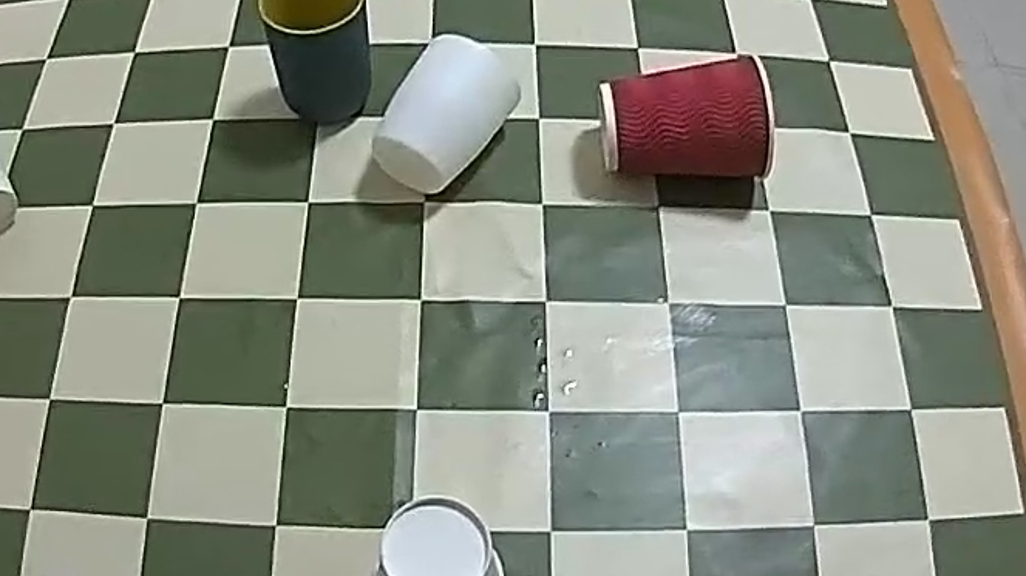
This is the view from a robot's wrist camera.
Were the photo reflected across its vertical midline, where would the dark green mug end up, right or left?
Answer: right
A puck slides from the dark green mug horizontally toward the left border of the image. Will it go over the image's central vertical line?
Answer: no
If I drag the red ribbed cup located at (688, 116) straight away from the plain white cup located at (445, 111), which way does it move in the image, right or left?
Answer: right
If this photo were mirrored horizontally, would the red ribbed cup located at (688, 116) appear to the right or left of the plain white cup located at (445, 111)?
Answer: left
